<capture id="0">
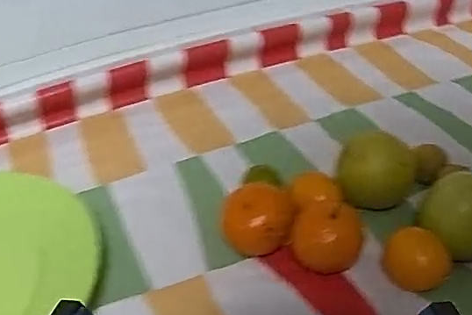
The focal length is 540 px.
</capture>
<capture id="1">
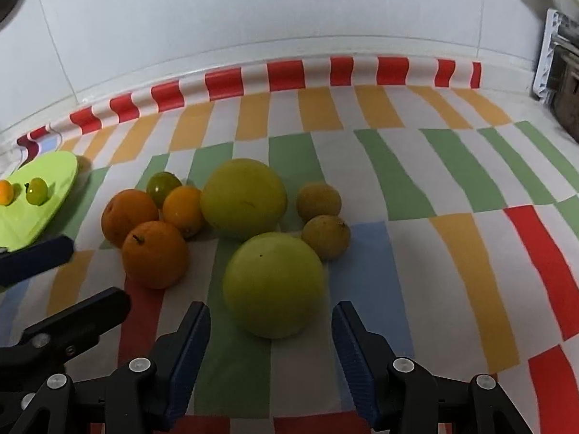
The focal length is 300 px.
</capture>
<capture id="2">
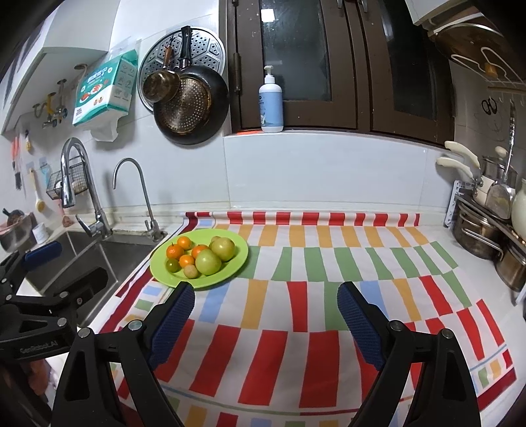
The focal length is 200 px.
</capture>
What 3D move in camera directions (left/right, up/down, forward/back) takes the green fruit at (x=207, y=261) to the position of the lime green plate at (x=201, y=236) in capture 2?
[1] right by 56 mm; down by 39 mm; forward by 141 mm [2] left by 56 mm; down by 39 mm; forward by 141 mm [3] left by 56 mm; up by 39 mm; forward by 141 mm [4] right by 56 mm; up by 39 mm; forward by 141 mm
3
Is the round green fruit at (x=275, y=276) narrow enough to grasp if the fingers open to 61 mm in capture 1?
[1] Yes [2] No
1
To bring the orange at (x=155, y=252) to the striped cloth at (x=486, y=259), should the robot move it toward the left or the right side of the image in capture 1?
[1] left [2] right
2
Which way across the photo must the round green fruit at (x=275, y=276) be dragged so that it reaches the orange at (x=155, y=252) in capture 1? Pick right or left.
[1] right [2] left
2
